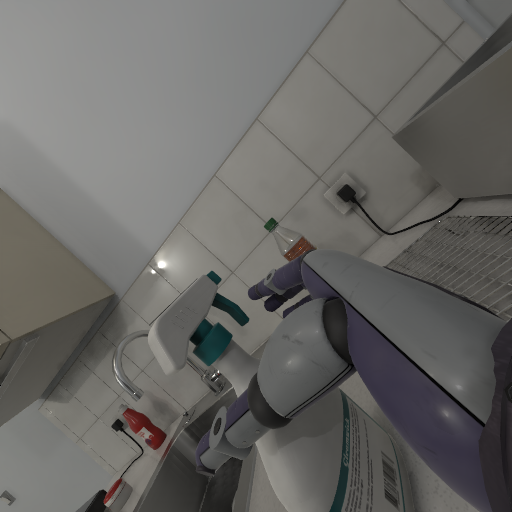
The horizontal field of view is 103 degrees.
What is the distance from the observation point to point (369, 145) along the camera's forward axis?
55.9cm

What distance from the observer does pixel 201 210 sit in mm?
675

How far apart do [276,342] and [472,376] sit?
0.192 ft

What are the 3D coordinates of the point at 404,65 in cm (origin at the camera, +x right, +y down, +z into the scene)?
(37.5, -48.1, 51.2)

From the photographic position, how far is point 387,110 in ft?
1.759

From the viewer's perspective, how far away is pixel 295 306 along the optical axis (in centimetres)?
21.0

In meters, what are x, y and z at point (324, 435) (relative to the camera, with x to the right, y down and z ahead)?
(0.055, 0.144, 0.162)

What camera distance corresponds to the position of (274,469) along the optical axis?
0.492 ft

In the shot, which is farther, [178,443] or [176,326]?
[178,443]

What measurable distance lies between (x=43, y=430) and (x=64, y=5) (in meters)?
1.816

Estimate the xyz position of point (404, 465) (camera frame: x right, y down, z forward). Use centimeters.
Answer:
(13.9, 19.6, 18.9)

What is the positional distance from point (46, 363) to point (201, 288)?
1.014 m

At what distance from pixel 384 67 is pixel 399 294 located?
2.400ft

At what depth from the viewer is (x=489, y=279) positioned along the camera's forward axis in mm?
261

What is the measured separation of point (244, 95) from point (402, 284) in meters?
0.713

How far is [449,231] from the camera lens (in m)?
0.369

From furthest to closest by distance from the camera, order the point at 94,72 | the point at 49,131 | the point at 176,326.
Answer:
the point at 49,131
the point at 94,72
the point at 176,326

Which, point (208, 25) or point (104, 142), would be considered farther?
point (104, 142)

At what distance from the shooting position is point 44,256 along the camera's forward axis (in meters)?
0.714

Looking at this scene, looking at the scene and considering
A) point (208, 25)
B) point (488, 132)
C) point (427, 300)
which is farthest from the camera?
point (208, 25)

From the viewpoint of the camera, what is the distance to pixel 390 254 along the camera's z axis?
0.492 metres

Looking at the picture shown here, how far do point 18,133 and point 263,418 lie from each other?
3.928 ft

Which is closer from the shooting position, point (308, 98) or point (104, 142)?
point (308, 98)
